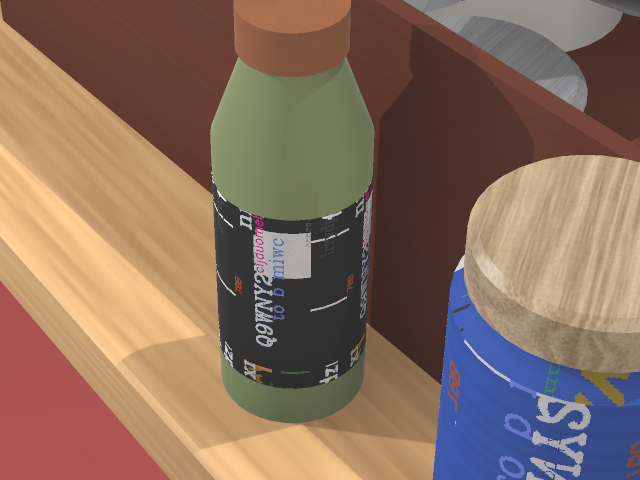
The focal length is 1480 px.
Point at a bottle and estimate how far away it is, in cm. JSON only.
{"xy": [292, 212], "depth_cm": 39.4}
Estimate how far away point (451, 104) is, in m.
0.397
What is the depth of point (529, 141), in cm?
37.7
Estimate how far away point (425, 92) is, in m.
0.404
